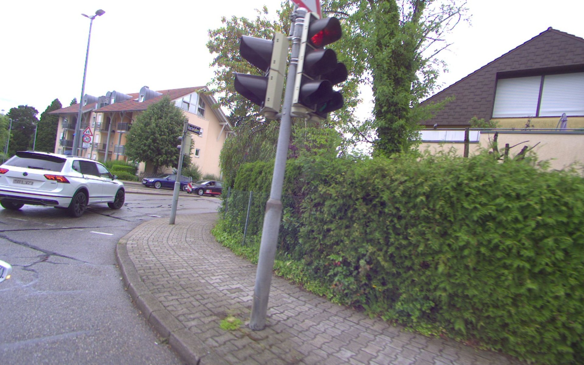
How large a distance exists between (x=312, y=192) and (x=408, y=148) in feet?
8.75

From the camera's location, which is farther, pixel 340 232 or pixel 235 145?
pixel 235 145

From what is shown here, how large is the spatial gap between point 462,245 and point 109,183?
36.2ft

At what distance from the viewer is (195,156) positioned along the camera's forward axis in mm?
40658

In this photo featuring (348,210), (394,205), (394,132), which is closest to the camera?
(394,205)

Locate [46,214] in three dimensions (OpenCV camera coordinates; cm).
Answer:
(-693, 65, 844)

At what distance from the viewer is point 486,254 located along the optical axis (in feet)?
10.3

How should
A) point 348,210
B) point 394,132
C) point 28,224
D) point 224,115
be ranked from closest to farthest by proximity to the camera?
point 348,210 → point 394,132 → point 28,224 → point 224,115

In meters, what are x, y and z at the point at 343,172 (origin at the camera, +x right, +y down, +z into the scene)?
(0.72, -0.24, 4.26)

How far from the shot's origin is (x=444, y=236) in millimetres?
3398

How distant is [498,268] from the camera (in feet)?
10.1

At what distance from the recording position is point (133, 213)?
11.2m

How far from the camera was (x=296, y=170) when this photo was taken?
18.5 feet

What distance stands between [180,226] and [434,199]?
7.57 m

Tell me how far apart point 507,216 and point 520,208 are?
14 centimetres

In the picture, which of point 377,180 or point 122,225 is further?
point 122,225

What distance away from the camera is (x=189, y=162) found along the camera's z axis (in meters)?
33.3

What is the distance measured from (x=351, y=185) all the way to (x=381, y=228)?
2.37 feet

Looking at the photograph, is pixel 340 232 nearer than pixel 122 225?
Yes

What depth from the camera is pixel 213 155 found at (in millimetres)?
44058

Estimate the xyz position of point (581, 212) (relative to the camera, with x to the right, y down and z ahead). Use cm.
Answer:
(263, 19, 274)

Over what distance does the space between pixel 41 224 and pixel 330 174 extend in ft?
23.4

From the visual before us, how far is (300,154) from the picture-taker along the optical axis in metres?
4.69
